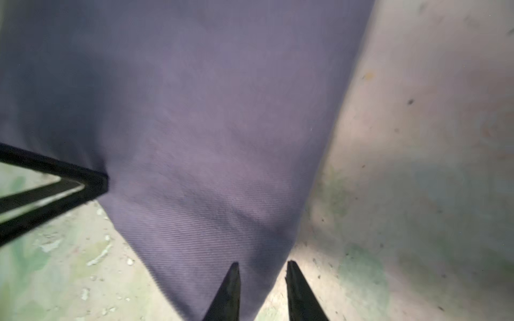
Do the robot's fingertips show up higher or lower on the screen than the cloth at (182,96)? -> lower
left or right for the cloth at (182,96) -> left
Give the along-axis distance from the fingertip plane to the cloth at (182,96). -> 88 millimeters
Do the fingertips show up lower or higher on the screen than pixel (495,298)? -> higher
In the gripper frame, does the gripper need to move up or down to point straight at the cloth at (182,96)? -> up
